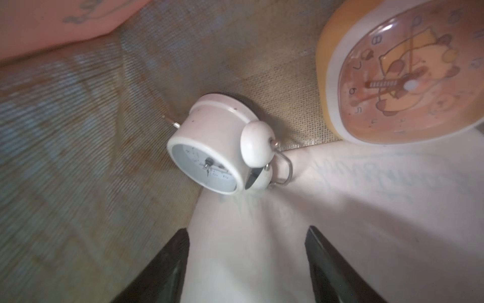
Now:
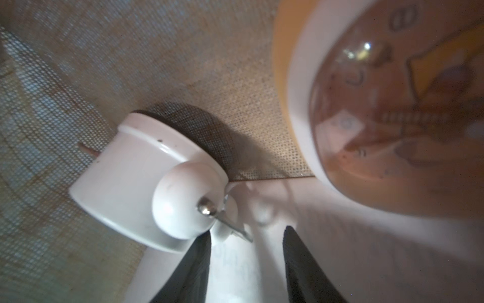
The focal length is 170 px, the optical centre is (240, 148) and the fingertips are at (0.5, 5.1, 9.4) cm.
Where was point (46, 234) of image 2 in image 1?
[138, 180]
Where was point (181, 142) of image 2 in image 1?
[247, 111]
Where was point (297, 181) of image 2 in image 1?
[312, 146]
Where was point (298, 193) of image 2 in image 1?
[315, 153]
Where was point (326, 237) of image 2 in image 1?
[337, 176]
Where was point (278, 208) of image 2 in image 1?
[301, 165]
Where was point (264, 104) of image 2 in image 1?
[294, 92]
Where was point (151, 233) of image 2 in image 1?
[235, 162]
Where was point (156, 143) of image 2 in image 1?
[233, 110]
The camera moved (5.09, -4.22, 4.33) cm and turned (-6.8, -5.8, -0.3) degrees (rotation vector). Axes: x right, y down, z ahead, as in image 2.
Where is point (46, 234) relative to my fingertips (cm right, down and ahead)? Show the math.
Match in image 1: (138, 180)
Lens distortion: small
With the camera's turn undone = (138, 180) rotated by (6.8, 5.8, 0.3) degrees = (161, 158)
Disparity in x = 161 - 46 = 115 px
Pixels from centre = 161 - 240 = -79 px
Depth = (focal length * move right - pixels from centre * move ahead) / disparity = (170 * 5.09 - (-79) * 4.33) / 115 = (865.3 - (-342.07)) / 115 = 1207.37 / 115 = 10.5 cm
Right of the camera: about -12.1 cm
Down from the camera: about 5.0 cm
From the fingertips = (right, down, depth) - fingertips = (-12.1, 5.0, 10.5) - (0.5, 5.1, 9.4) = (-12.6, -0.1, 1.1) cm
Between the fingers? no
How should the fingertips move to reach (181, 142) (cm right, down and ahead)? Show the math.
Match in image 1: (247, 111)
Lens distortion: small
With the camera's turn undone = (247, 111) rotated by (6.8, 5.8, 0.3) degrees = (265, 89)
Disparity in x = 265 - 181 = 84 px
Pixels from centre = 265 - 240 = 25 px
Depth = (focal length * move right - pixels from centre * move ahead) / disparity = (170 * 5.09 - 25 * 4.33) / 84 = (865.3 - 108.25) / 84 = 757.05 / 84 = 9.0 cm
Right of the camera = (x - centre x) * depth / focal length = (181 - 240) * 9.0 / 170 = -3.1 cm
Down from the camera = (y - centre y) * depth / focal length = (142 - 148) * 9.0 / 170 = -0.3 cm
From the fingertips = (right, down, depth) - fingertips = (-3.1, -0.3, 9.0) - (0.5, 5.1, 9.4) = (-3.6, -5.4, -0.4) cm
Between the fingers? no
